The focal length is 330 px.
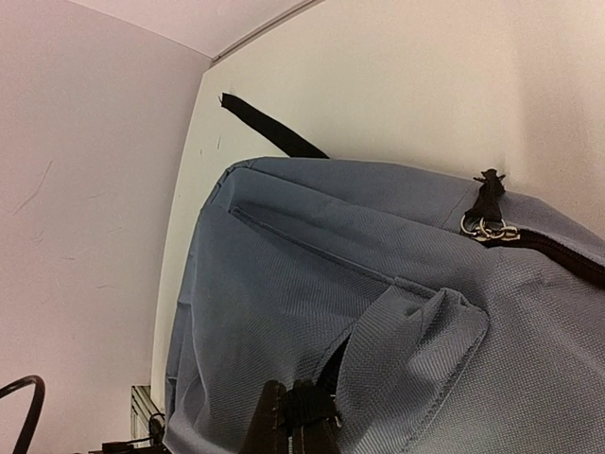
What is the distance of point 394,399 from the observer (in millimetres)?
103

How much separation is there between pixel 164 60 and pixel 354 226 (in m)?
0.627

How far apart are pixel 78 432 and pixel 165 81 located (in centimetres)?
77.2

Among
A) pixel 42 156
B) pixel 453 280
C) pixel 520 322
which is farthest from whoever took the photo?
pixel 42 156

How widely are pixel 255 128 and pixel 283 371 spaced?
1.152 ft

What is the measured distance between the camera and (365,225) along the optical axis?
16.5cm

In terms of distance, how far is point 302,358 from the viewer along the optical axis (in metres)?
0.131

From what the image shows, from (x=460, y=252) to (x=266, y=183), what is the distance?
0.127 metres

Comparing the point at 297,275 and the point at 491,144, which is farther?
the point at 491,144

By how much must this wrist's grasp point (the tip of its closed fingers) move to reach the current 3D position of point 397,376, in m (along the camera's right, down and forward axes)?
(0.035, 0.003, 0.013)

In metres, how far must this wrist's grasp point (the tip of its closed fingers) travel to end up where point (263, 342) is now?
0.055

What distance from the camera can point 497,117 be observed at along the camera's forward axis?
7.80 inches

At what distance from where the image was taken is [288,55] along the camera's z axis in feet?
1.326

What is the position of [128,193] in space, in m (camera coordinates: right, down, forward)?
(-0.321, -0.066, 0.567)

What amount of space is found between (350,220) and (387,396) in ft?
0.306

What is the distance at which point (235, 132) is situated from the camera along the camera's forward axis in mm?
466

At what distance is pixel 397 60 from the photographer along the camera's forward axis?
27.2cm

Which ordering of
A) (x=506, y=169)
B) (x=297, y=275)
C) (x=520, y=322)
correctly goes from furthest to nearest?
(x=506, y=169) > (x=297, y=275) > (x=520, y=322)

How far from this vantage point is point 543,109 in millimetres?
172

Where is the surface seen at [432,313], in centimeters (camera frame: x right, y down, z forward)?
(5.5, 3.4, 12.0)

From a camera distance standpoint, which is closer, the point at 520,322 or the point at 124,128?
the point at 520,322

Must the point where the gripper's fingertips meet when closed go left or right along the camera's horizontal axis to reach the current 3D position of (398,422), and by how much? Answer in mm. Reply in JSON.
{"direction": "right", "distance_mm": 35}

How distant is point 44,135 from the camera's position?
0.446m

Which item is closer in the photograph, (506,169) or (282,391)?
(282,391)

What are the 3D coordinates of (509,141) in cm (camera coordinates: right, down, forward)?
(15.1, -6.1, 19.0)

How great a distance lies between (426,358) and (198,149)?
0.536m

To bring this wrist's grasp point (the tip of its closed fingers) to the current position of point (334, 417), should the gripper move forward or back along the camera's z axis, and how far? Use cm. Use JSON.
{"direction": "back", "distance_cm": 2.4}
